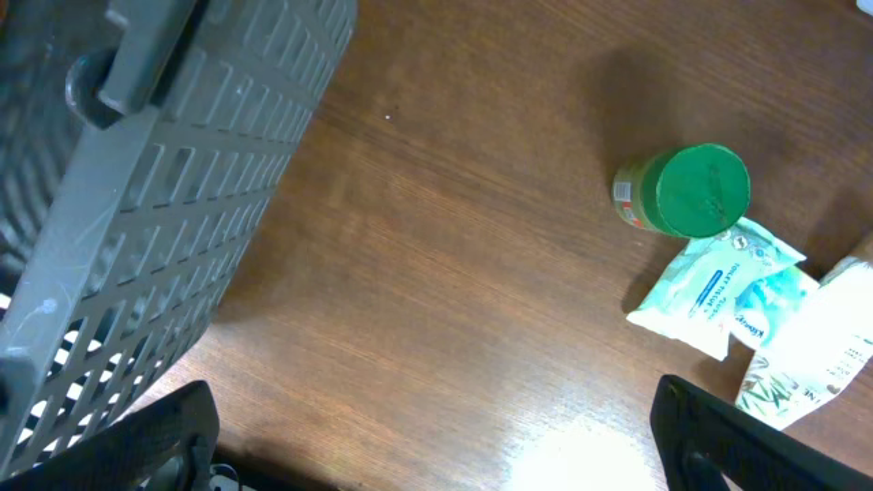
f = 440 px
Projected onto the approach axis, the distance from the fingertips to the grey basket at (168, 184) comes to 9.6 centimetres.
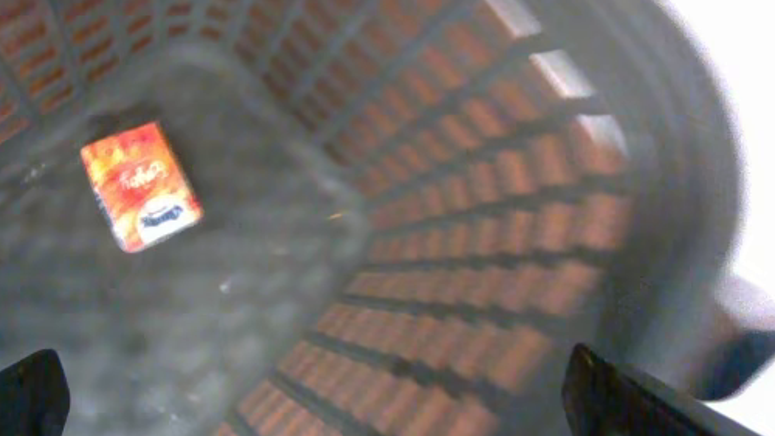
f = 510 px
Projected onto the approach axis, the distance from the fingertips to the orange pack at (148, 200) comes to 25.2 centimetres.
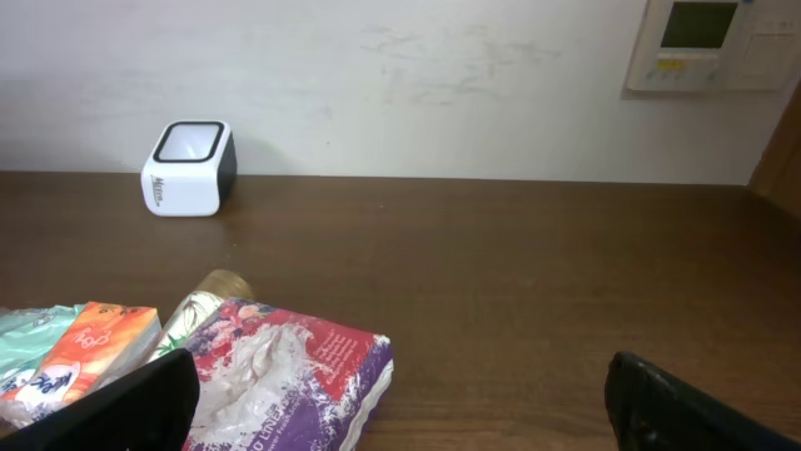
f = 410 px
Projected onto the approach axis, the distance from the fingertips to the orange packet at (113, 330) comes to 13.2 centimetres.
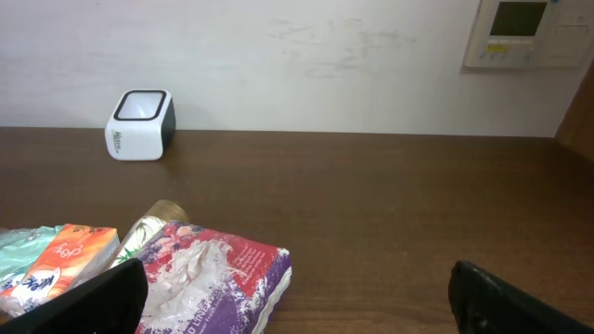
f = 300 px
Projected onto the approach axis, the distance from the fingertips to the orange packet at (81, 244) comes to 13.2 centimetres.
